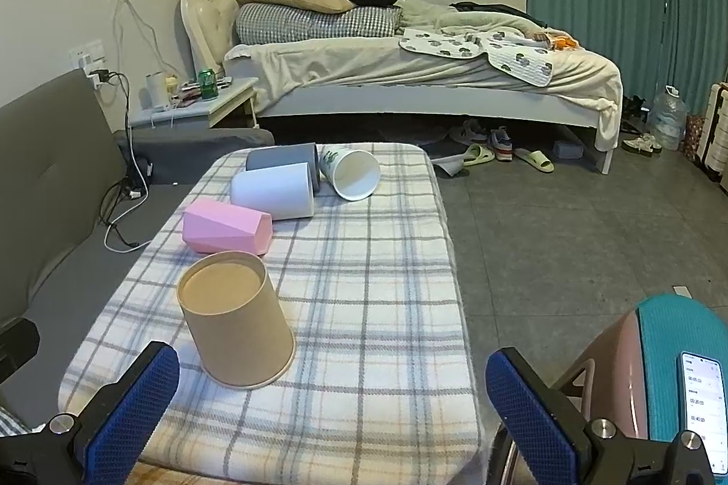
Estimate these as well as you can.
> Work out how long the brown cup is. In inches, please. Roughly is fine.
5 inches
